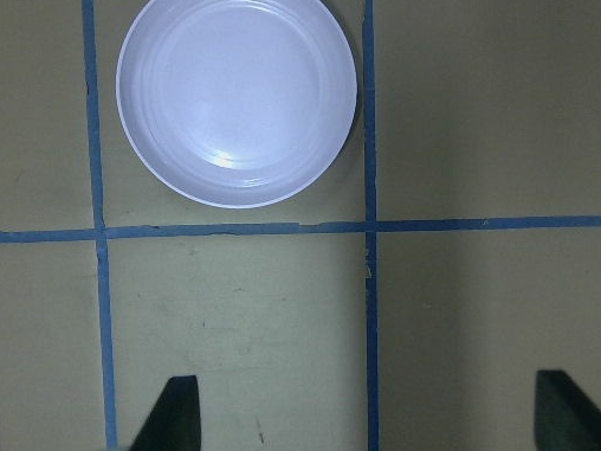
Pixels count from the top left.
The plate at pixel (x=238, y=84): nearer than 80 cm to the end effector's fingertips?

Yes

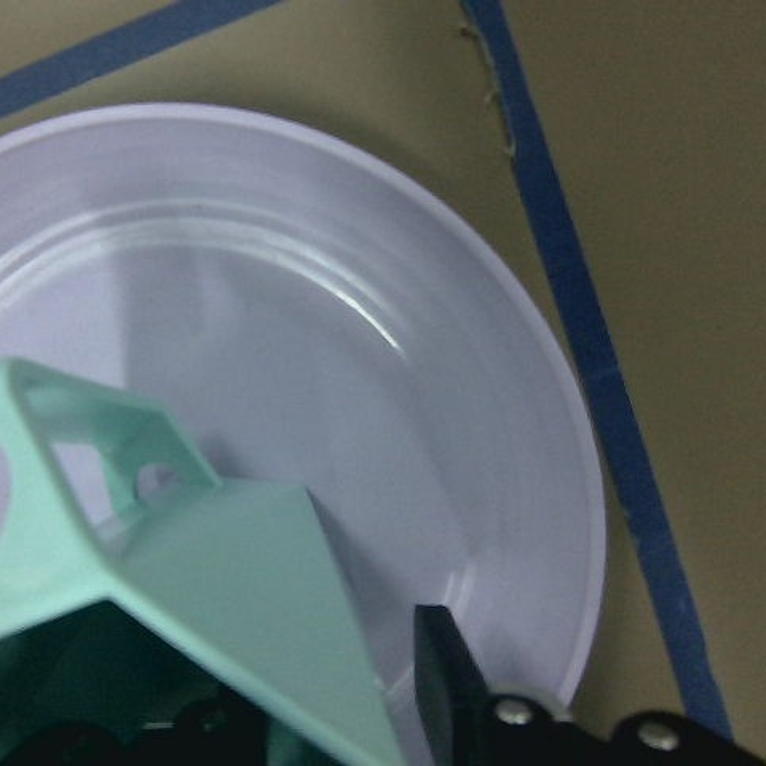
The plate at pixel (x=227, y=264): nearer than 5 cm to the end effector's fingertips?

No

